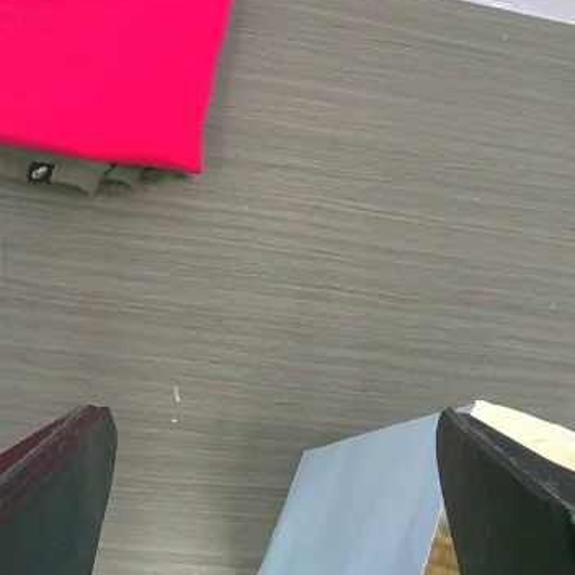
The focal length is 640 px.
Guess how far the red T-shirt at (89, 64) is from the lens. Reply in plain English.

Close to 16.4 inches.

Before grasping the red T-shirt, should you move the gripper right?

no

